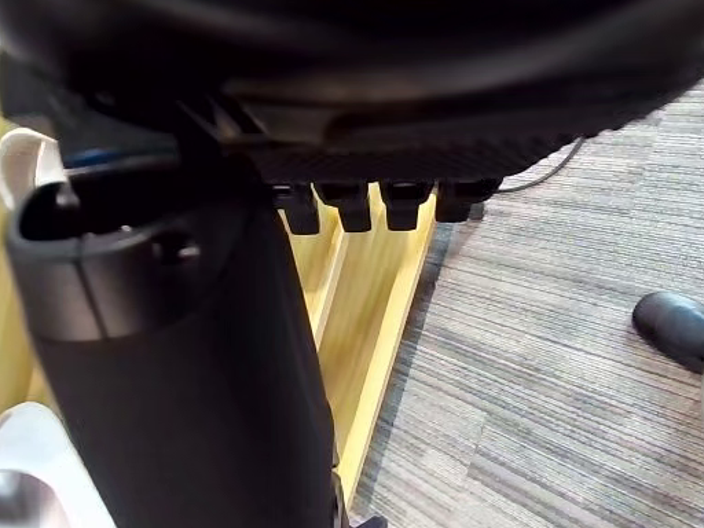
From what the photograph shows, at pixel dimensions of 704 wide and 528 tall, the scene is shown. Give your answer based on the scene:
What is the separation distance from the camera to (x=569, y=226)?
557 mm

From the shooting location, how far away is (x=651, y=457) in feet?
1.52

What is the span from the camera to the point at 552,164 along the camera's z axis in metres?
0.58

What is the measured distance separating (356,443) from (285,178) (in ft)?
1.93

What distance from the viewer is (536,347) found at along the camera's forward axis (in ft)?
1.82

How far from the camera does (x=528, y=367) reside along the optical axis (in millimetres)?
556

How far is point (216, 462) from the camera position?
5.6 centimetres

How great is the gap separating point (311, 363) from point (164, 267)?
0.105ft

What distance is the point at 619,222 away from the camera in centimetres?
52.4

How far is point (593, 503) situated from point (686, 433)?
138 mm

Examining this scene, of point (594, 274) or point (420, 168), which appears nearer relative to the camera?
point (420, 168)

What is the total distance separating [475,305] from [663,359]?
0.775ft

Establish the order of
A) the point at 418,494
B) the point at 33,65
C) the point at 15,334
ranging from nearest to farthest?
the point at 33,65 → the point at 15,334 → the point at 418,494

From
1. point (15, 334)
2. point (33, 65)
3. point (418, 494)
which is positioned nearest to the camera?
point (33, 65)

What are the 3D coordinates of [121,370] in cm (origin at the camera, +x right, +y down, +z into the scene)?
(-2.8, 1.3, 4.9)

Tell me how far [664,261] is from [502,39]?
1.886 feet

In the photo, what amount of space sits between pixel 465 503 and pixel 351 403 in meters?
0.22

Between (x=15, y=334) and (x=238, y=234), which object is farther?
(x=15, y=334)

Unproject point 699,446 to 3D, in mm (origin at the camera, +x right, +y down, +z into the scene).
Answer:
(391, 205, 439)

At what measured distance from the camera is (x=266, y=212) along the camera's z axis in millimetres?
62

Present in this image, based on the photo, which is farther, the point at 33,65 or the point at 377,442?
the point at 377,442

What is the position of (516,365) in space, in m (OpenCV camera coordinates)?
(0.232, 0.142, 0.566)

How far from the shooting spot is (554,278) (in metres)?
0.56
